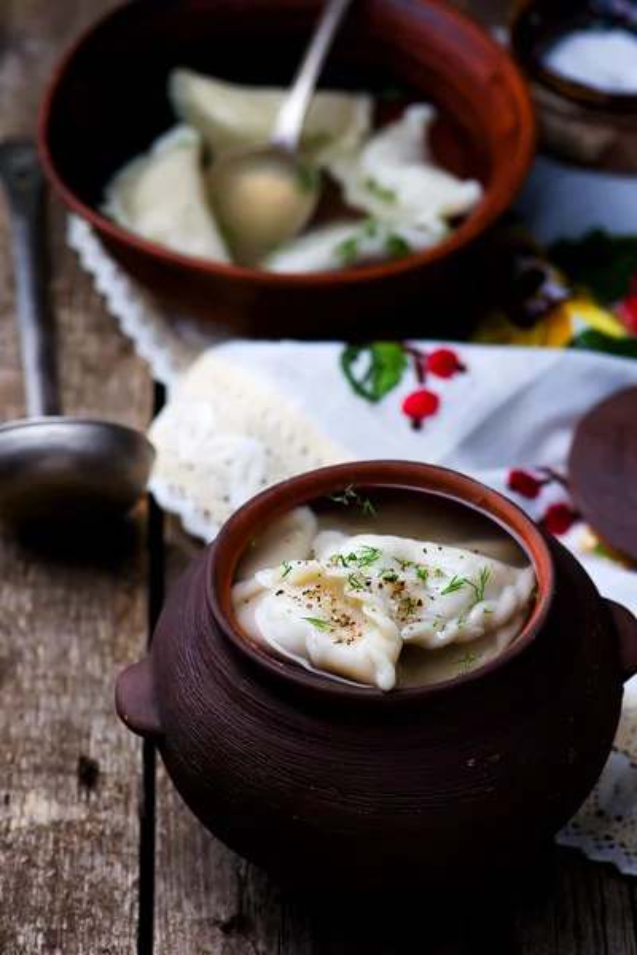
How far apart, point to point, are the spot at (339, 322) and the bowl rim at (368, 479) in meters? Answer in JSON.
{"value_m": 0.20}
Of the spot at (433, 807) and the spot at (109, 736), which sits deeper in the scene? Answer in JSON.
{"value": "spot at (109, 736)"}
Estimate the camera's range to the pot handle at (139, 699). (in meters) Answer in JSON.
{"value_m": 0.66}
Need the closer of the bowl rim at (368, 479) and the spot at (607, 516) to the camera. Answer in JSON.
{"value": "bowl rim at (368, 479)"}
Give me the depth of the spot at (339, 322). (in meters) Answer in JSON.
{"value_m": 0.86}
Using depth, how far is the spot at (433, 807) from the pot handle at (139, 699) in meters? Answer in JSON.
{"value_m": 0.11}
